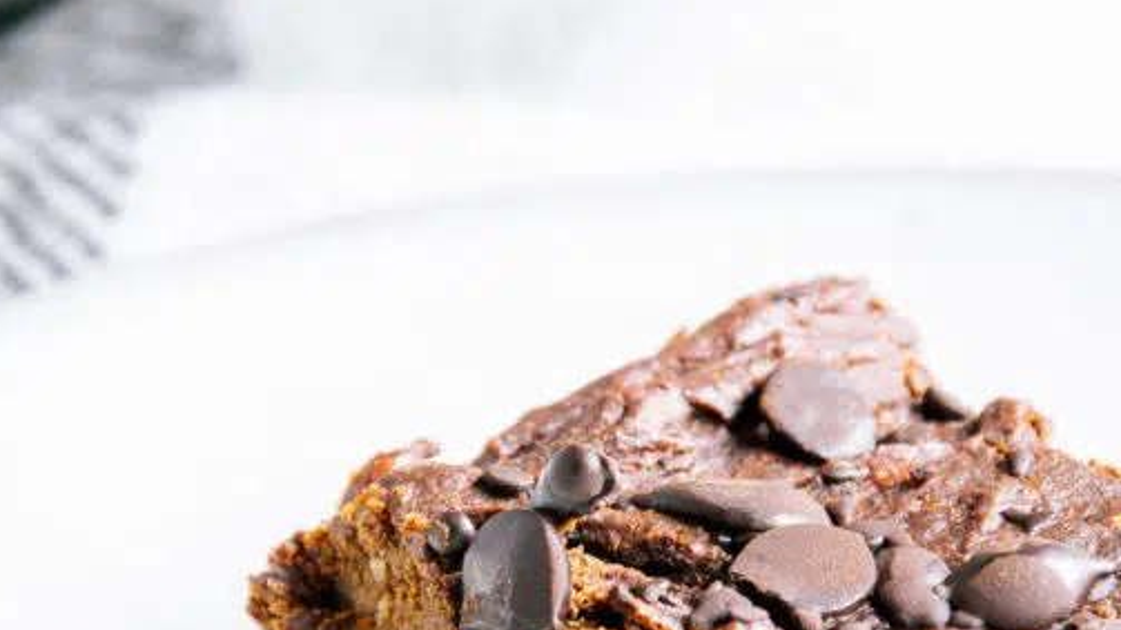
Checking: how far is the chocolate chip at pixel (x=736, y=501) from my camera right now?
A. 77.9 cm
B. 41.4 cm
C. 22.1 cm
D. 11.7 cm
B. 41.4 cm

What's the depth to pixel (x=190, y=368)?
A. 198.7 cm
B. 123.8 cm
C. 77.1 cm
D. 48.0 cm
D. 48.0 cm

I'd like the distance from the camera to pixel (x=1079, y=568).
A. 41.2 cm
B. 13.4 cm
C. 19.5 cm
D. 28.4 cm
A. 41.2 cm

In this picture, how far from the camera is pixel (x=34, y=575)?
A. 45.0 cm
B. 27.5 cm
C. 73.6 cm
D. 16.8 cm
A. 45.0 cm

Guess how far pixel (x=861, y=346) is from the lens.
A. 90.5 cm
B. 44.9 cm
B. 44.9 cm

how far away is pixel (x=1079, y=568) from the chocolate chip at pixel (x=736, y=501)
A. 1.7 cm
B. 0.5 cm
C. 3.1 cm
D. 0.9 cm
C. 3.1 cm

